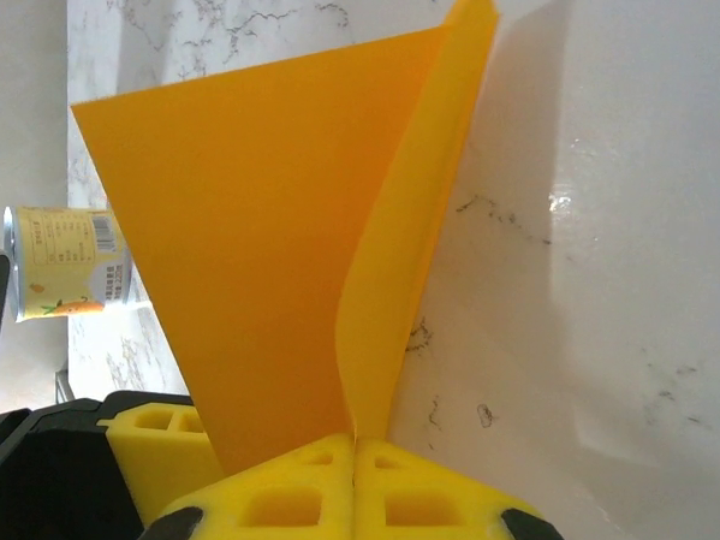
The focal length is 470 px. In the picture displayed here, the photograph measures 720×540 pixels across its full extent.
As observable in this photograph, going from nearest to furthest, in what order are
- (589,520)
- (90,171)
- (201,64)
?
(589,520) < (201,64) < (90,171)

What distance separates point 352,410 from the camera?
107 millimetres

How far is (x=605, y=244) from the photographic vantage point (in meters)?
0.086

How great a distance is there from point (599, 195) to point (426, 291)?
4.6 cm

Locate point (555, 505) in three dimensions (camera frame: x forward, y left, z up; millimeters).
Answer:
(95, -40, -48)

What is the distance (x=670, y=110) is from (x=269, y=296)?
0.086 m

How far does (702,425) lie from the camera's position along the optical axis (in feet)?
0.249

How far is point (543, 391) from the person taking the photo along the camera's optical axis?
9.6 centimetres

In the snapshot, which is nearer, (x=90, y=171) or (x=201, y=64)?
(x=201, y=64)

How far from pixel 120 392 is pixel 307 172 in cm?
10.2

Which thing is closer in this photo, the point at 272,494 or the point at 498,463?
the point at 272,494

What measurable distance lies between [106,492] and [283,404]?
0.213 ft

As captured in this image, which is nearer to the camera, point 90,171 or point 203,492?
point 203,492

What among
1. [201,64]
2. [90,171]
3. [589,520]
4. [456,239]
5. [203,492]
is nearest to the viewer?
[203,492]

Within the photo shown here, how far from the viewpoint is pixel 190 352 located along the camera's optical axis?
4.38 inches

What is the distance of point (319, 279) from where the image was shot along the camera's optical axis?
0.113 meters

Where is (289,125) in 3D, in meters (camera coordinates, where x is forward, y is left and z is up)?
(0.106, 0.016, 0.032)

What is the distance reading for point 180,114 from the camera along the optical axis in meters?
0.099

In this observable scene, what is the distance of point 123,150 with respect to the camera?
0.312 ft

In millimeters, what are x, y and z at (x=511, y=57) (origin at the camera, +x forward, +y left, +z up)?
(98, -31, 44)

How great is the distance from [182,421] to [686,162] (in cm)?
13.8

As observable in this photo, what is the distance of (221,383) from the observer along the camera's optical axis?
11.5cm

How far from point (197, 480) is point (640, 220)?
0.125 m
